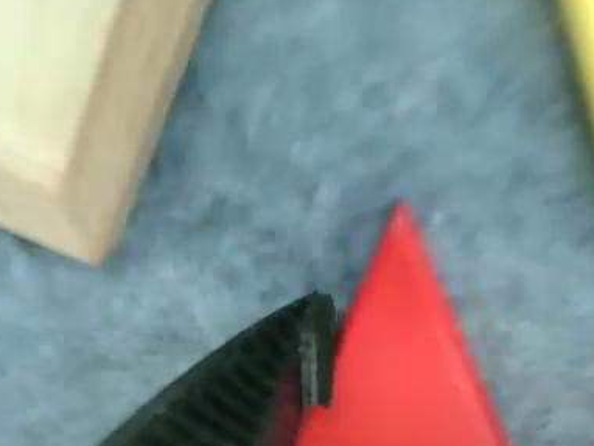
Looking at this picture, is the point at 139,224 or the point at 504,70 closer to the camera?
the point at 504,70

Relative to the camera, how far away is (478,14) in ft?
0.327

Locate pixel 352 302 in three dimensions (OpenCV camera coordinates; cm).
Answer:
(0.9, 1.4, 12.1)

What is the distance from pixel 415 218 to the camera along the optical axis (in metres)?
0.115

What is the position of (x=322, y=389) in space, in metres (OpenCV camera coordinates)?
(0.004, 0.026, 0.113)

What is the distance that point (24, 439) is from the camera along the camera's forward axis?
0.147m

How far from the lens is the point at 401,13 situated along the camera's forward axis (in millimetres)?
101

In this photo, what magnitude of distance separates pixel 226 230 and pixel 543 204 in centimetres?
5.3

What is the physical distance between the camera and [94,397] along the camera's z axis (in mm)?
140

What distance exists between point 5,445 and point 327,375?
0.239ft

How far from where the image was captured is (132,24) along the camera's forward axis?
0.100m

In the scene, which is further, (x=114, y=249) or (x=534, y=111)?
(x=114, y=249)

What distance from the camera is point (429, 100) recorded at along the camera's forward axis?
10.6 centimetres

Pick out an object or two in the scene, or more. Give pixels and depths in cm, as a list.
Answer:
- red triangle (401, 432): 12.6 cm

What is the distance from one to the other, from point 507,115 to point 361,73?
24 millimetres

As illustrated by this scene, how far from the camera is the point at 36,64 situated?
109 mm

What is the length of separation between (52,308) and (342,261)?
53 millimetres
